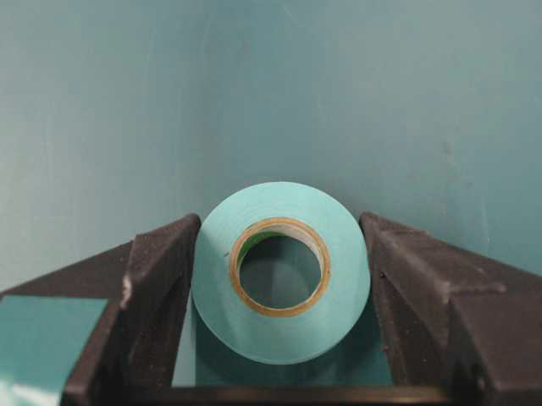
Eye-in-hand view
### what is distance between the point at (445, 285) and the point at (169, 218)
[cm] Leave out the unit.
10.4

### the point at (475, 50) further than 11 cm from cam
yes

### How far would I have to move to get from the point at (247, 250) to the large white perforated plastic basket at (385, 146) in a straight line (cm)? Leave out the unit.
not in the image

### Locate the tape and estimate the distance from the camera (cm).
(279, 334), 14.7 cm

